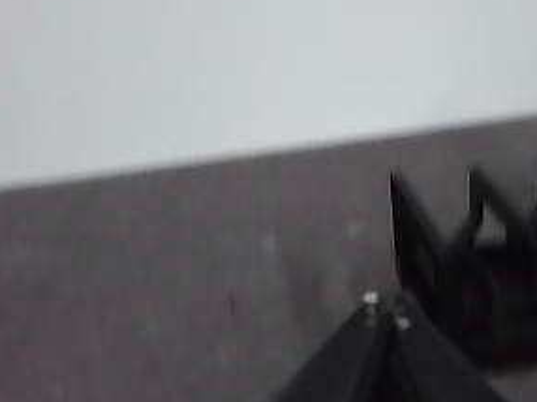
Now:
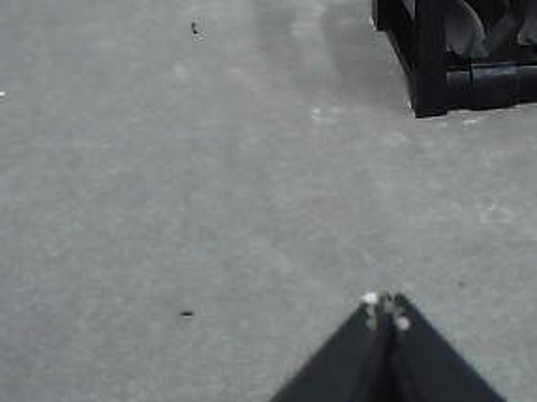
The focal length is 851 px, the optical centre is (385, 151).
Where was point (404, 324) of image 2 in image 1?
on the gripper
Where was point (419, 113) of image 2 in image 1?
hidden
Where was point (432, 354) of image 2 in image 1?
on the gripper
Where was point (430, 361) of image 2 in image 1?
on the gripper
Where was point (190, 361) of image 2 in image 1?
out of view
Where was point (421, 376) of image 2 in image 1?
on the gripper
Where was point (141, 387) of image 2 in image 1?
out of view
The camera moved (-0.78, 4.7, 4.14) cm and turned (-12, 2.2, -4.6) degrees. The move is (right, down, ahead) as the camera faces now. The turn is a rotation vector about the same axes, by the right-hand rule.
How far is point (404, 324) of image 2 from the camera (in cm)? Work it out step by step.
Same point in image 1: it moves with the camera, so can't triangulate
Depth ≈ 11.9 cm
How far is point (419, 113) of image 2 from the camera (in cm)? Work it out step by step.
Same point in image 1: hidden, so can't triangulate
Depth ≈ 42.7 cm
